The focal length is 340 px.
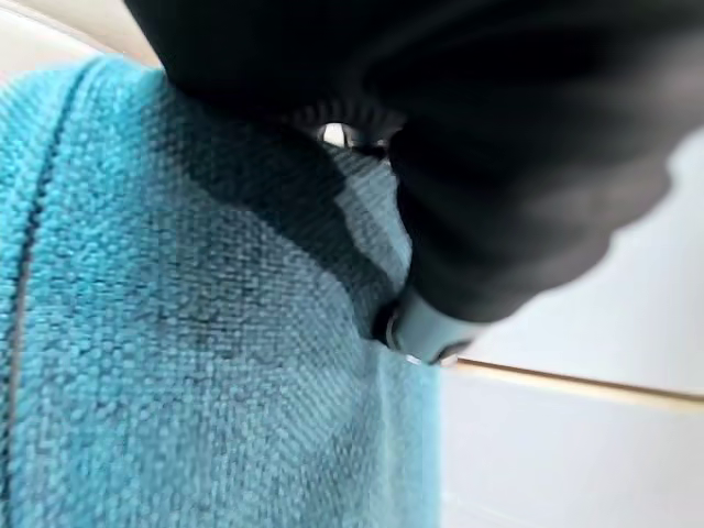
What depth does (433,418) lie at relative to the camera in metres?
0.154

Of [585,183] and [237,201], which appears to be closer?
[585,183]

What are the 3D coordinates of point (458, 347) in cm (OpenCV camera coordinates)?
(3.1, 2.0, 10.9)

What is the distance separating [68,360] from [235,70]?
6.2 centimetres

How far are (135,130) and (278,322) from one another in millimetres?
52

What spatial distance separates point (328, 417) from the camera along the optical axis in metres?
0.103

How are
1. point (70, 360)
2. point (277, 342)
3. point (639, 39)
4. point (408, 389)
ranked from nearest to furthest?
1. point (639, 39)
2. point (70, 360)
3. point (277, 342)
4. point (408, 389)

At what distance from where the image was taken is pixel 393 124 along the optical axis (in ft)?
0.245

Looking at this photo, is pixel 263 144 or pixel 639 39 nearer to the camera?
pixel 639 39

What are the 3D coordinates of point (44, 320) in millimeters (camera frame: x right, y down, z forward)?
(-55, 6, 60)

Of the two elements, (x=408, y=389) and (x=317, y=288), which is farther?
(x=408, y=389)

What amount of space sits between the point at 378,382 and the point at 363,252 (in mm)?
47

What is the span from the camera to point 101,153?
64mm

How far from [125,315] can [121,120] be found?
38 mm

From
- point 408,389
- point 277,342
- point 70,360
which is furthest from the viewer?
point 408,389

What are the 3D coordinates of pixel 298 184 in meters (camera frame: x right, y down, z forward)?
(-0.016, -0.026, 0.091)

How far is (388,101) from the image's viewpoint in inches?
2.44

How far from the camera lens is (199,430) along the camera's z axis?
76 mm

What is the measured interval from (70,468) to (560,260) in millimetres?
97

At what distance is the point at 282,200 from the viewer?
0.089 metres

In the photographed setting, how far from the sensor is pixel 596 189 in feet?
0.168

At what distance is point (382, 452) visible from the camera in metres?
0.122

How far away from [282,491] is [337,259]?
64mm
